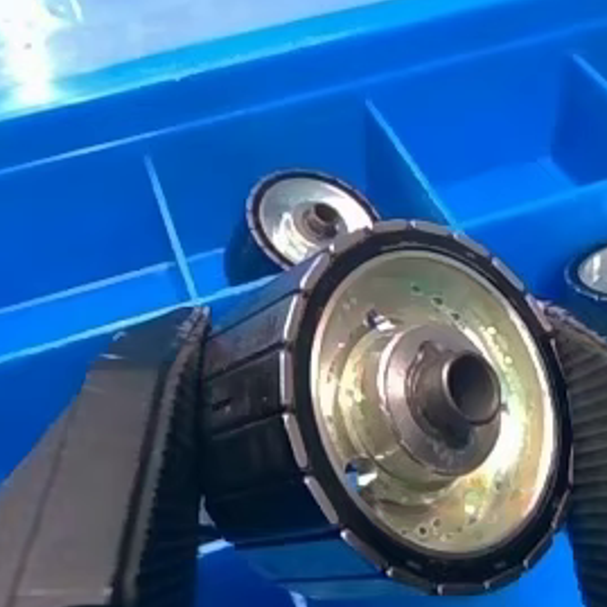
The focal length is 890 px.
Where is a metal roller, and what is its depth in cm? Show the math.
Pixel: (386, 427)
Edges: (386, 222), (386, 583)
Size in the image = 583 - 222 = 361 px
Actual size ~ 3.5 cm
Distance from the camera = focal length * actual size / size in the image = 890 * 3.5 / 361 = 8.6 cm
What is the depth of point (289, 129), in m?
0.199
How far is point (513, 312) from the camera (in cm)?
9.4
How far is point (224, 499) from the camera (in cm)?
8.8
